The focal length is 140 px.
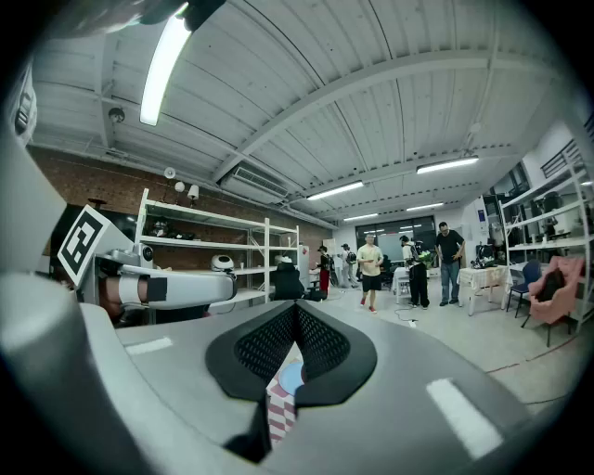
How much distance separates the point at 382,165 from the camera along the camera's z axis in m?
2.363

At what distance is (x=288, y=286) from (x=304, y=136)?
2.510 metres

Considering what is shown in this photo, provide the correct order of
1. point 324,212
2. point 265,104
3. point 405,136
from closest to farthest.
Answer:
point 265,104 → point 405,136 → point 324,212

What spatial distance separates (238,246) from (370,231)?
5.433 m

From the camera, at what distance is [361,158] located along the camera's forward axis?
7.216 feet

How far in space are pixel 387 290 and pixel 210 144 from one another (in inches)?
217.32

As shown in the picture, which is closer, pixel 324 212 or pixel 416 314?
pixel 416 314

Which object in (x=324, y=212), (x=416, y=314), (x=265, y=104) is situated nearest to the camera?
(x=265, y=104)

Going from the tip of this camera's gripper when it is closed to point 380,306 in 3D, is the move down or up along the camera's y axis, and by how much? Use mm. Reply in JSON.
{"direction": "down", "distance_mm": 1629}

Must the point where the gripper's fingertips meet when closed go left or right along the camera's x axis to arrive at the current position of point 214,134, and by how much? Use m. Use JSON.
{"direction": "left", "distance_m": 1.171}

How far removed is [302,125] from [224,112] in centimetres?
99.8

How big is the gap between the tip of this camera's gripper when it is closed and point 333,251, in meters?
5.800

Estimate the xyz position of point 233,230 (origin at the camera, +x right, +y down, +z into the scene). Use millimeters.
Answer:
(-1335, -32, 2722)

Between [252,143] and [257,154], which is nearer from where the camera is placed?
[252,143]

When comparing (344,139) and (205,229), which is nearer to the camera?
(344,139)

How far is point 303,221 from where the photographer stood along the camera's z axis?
4861 mm

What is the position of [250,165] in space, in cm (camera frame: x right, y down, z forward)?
(-88.8, -121.8, 235.7)

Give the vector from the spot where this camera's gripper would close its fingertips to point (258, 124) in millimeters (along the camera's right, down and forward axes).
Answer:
(-513, -1443, 1415)

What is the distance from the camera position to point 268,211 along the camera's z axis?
3.619m

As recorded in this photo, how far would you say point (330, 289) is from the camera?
4.531 m

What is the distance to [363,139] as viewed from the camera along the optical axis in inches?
70.63

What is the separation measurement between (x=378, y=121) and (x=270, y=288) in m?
3.216

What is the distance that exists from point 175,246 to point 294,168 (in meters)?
2.495

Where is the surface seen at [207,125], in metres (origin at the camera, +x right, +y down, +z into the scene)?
(-1.198, -1.399, 1.386)

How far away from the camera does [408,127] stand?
1396 mm

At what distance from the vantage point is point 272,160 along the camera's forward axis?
7.637 feet

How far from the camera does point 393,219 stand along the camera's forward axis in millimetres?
4995
